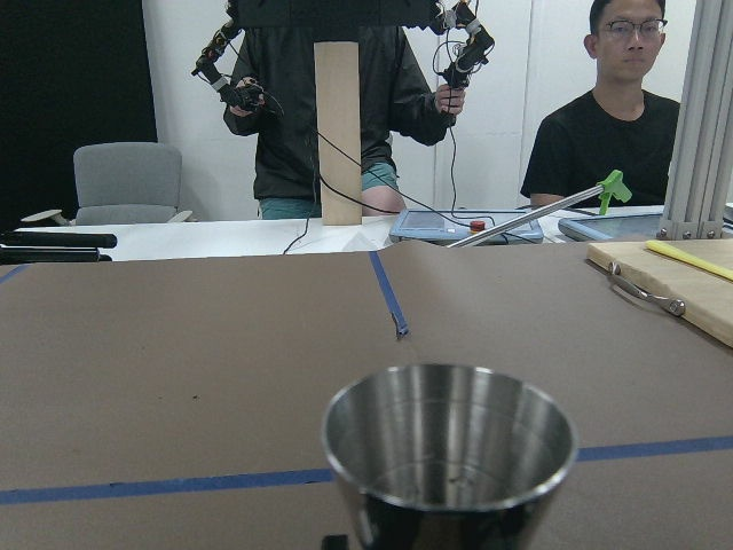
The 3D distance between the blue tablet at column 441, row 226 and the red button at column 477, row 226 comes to 95 mm.
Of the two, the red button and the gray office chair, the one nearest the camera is the red button.
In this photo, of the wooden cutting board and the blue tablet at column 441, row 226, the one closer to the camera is the wooden cutting board.
